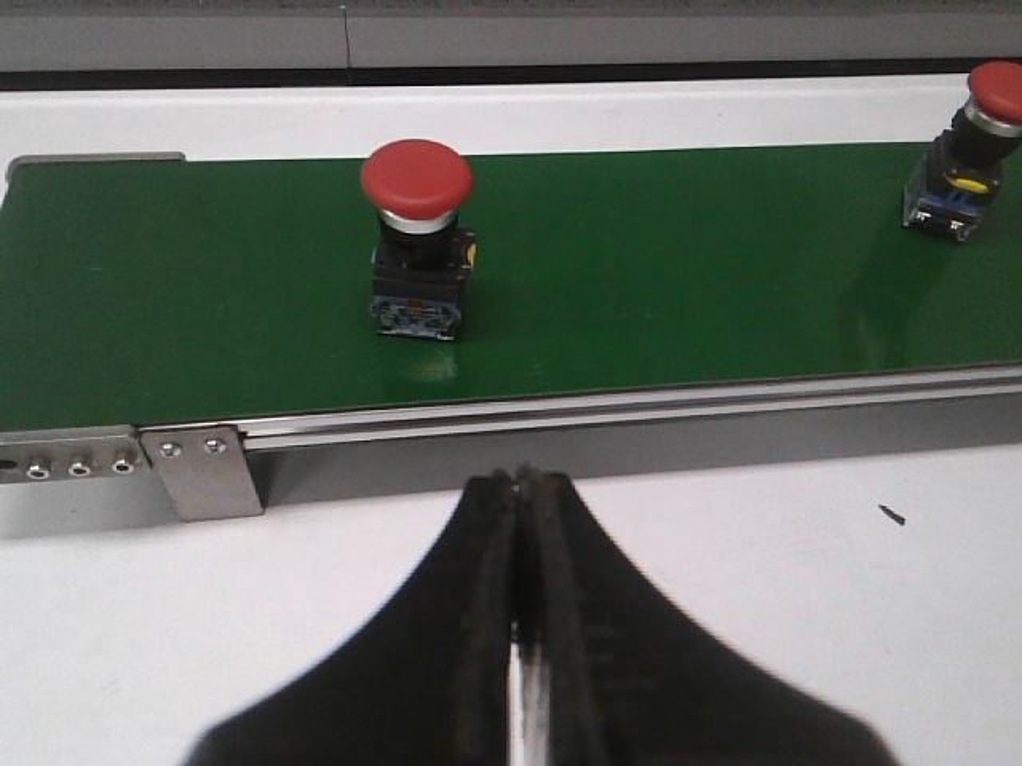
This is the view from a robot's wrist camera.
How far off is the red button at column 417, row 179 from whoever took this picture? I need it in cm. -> 26.4 cm
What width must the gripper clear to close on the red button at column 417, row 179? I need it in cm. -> 3.7 cm
